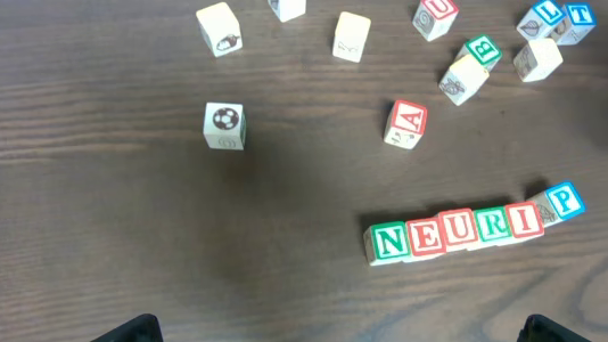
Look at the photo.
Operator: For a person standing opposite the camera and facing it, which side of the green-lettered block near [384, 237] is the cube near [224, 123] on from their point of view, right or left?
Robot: Right
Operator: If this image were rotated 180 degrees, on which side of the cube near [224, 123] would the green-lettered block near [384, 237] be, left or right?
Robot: Left
